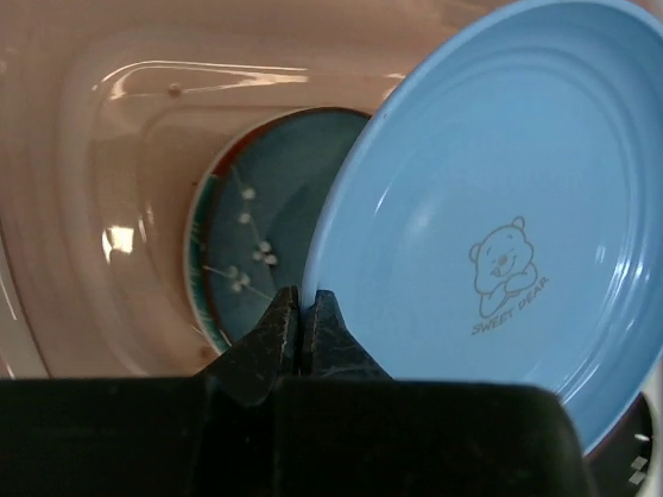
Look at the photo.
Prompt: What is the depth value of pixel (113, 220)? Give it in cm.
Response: 30.6 centimeters.

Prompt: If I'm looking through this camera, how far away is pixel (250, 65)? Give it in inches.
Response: 13.7 inches.

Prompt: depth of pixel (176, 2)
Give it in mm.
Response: 324 millimeters.

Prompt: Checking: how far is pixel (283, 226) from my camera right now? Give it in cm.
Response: 33.2 centimeters.

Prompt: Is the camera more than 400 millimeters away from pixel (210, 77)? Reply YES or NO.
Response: NO.

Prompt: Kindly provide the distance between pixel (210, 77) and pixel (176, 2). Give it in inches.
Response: 2.2 inches.

